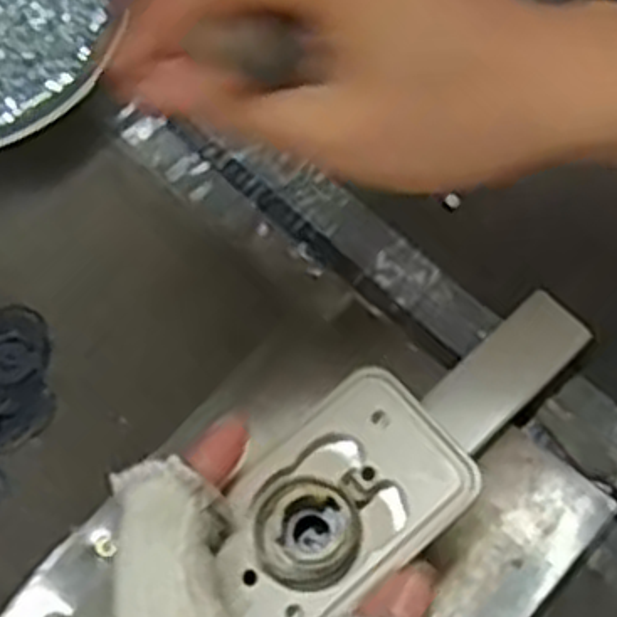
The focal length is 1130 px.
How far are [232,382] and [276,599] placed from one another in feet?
0.342

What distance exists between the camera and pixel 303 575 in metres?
0.315

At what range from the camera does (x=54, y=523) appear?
1.265 feet

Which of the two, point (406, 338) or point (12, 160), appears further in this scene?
point (12, 160)

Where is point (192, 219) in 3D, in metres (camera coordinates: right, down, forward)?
(-0.043, -0.034, 0.426)

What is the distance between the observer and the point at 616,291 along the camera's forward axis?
16.10 inches

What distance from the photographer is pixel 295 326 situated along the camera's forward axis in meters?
0.407

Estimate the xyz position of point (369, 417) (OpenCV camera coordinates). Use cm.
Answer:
(1.8, 3.1, 32.9)

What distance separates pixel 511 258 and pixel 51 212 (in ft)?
0.570

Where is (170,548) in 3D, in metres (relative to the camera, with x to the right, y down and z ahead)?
(-0.034, 0.059, 0.289)

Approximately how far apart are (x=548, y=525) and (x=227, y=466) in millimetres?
111

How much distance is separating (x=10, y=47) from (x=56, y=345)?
110 millimetres

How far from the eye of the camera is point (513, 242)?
1.356 ft

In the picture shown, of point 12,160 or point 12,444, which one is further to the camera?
point 12,160

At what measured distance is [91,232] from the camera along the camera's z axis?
42.7 cm

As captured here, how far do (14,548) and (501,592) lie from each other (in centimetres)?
15.8

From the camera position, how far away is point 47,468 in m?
0.393

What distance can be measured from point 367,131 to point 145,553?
11.8 centimetres

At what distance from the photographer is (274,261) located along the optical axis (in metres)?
0.418

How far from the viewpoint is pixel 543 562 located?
357 millimetres
